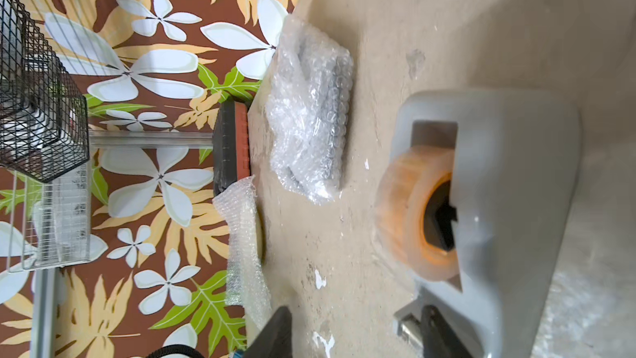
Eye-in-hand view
Q: please estimate depth for the bubble wrap at (307, 105)
I need it in millimetres.
A: 234 millimeters
Q: How far is the bubble wrap at (307, 105) displaced sideways from the gripper fingers in millimetres?
A: left by 40 millimeters
Q: In the gripper's frame of reference, is the bubble wrap at (307, 105) up or down from the jaws' axis, and how much in millimetres?
A: up by 26 millimeters
